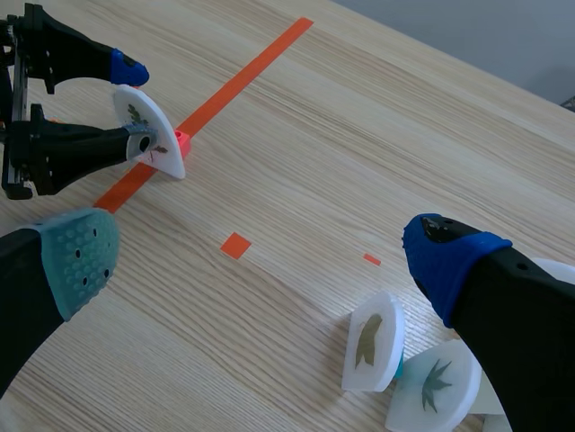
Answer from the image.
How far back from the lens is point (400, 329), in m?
~0.202 m
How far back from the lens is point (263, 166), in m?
~0.348 m
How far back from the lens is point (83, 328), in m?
~0.259 m
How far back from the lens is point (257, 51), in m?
~0.424 m
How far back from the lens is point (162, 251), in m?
~0.294 m
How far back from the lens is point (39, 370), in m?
~0.243 m
